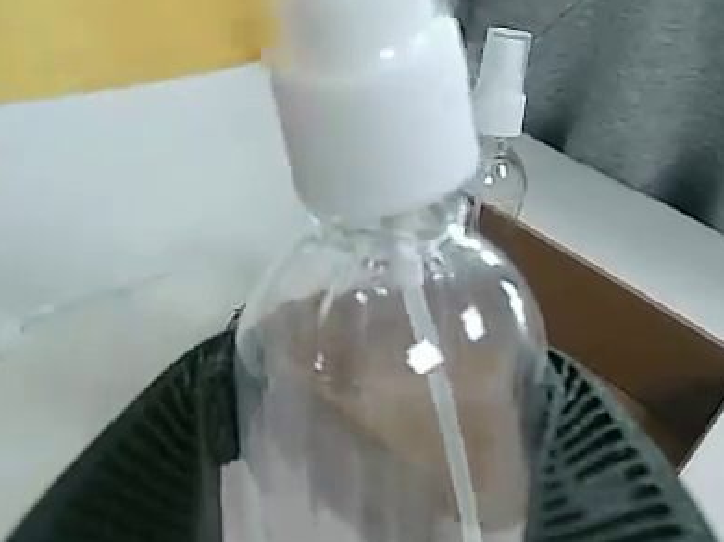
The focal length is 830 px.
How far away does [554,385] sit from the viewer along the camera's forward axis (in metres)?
0.120

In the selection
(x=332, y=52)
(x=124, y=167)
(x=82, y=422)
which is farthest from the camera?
(x=124, y=167)

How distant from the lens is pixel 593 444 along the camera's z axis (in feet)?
0.341

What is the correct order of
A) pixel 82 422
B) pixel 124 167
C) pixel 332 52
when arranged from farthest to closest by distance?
pixel 124 167
pixel 82 422
pixel 332 52

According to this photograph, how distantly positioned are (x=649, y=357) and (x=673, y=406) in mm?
26

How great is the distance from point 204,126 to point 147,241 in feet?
0.398

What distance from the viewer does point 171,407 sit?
11.3 cm

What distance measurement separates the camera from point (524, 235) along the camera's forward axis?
416 mm

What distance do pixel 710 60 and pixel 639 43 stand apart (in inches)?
1.87

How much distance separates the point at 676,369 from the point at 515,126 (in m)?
0.141

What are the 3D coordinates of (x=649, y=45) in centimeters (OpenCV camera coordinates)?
(18.8, -14.8, 53.4)

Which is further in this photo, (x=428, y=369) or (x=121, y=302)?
(x=121, y=302)

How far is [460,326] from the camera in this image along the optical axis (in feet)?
0.358

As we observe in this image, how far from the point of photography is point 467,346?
110 mm

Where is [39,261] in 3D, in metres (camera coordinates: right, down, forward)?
(-0.156, -0.005, 0.412)

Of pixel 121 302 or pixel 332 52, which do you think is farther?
pixel 121 302

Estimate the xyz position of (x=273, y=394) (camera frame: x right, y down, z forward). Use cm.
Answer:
(-1.2, 1.7, 11.7)

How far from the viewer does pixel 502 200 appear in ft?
1.330

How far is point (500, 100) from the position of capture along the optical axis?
34.8cm

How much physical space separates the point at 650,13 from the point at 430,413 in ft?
1.590

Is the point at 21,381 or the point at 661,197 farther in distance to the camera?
the point at 661,197

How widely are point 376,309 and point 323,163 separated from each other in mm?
22

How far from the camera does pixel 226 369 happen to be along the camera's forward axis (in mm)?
127
